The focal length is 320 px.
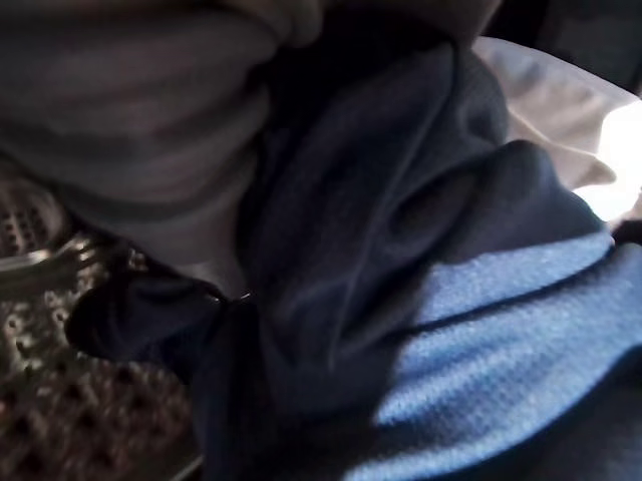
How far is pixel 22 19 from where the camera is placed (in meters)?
0.061

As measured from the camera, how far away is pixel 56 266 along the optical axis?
380 millimetres

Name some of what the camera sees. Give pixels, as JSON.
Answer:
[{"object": "perforated drum wall", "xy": [49, 421]}, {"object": "blue garment", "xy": [451, 331]}, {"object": "grey cloth", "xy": [131, 121]}]
